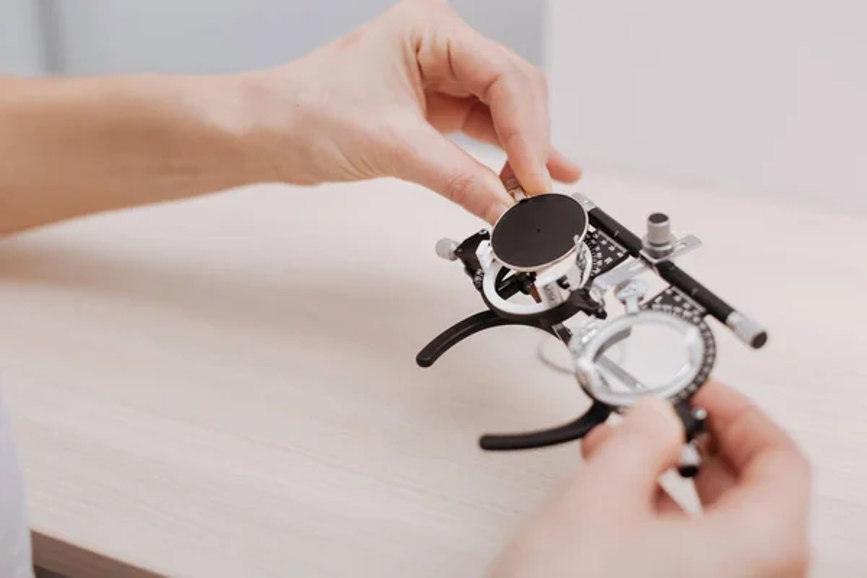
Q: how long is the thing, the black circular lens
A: 3.8 centimeters
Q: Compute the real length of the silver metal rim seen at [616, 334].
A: 4.7 centimeters
